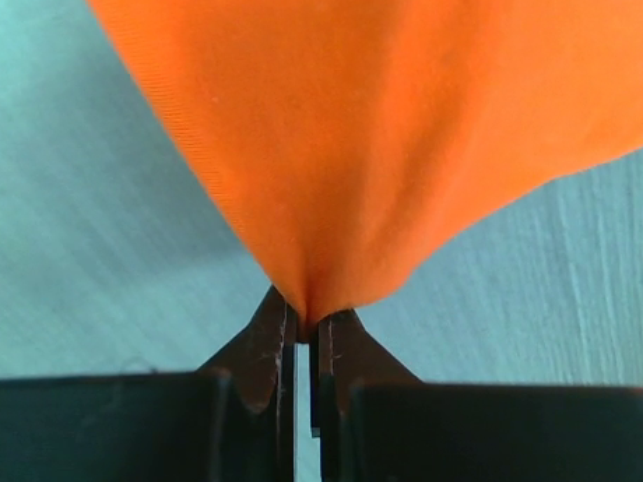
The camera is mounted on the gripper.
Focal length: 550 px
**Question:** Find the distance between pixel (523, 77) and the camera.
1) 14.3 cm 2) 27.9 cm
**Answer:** 1)

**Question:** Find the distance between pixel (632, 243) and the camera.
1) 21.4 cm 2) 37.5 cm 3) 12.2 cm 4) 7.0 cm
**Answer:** 1)

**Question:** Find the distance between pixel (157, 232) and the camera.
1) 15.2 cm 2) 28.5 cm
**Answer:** 1)

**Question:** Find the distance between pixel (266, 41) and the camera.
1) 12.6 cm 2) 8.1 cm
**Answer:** 1)

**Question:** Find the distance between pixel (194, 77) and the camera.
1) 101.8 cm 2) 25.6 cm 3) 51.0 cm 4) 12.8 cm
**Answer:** 4)

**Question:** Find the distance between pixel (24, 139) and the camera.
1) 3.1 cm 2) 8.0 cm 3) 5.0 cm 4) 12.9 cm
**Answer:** 4)

